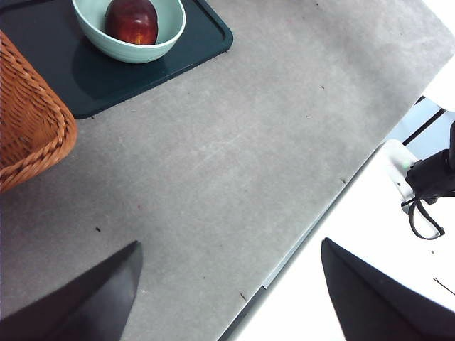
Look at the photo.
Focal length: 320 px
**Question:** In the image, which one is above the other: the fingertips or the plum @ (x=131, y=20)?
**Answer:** The plum @ (x=131, y=20) appears above the fingertips in the image.

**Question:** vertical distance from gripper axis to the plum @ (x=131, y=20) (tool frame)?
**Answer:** Move 10.0 cm up.

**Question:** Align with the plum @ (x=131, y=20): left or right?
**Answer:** Left, as far as I can tell.

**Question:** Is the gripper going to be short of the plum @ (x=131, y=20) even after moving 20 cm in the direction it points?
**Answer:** yes

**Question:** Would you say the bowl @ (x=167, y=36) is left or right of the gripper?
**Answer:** Left!

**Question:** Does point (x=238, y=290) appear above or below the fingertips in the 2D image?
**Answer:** In the 2D image, point (x=238, y=290) is below the fingertips.

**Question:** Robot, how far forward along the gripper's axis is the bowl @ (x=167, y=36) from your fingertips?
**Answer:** Estimated 32.0 cm.

